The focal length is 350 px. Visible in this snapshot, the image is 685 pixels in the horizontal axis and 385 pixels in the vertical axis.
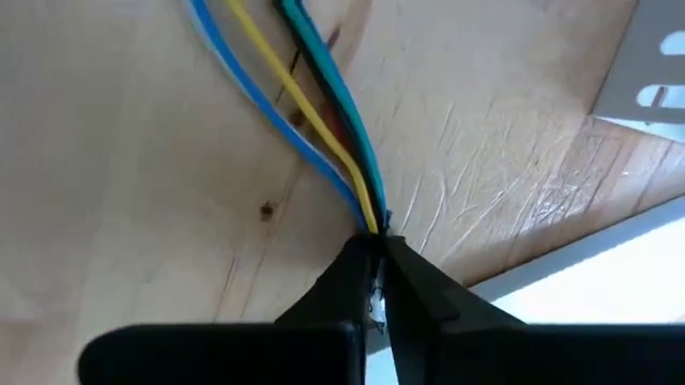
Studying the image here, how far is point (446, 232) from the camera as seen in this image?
0.377 ft

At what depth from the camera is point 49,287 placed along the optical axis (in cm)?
9.0

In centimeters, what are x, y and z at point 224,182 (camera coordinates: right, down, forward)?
(-3.2, -0.3, 9.2)

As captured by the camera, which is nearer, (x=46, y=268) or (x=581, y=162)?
(x=46, y=268)

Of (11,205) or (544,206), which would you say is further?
(544,206)

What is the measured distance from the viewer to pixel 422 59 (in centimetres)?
9.4

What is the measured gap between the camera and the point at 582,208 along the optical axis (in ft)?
0.415

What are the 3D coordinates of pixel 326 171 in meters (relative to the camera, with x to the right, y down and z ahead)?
(-0.005, -0.006, 0.097)

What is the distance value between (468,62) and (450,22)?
0.012 m

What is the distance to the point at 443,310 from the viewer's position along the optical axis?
62 millimetres

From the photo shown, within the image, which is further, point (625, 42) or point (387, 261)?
point (625, 42)

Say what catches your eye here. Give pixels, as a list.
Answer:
- gathered wires (369, 216)

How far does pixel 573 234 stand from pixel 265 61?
4.89 inches

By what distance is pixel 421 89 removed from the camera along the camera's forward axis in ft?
0.319

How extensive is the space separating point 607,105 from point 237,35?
11.8 centimetres

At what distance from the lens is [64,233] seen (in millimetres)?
87

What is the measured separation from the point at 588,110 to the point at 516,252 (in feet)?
0.175

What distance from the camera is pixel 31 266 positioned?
0.287 feet
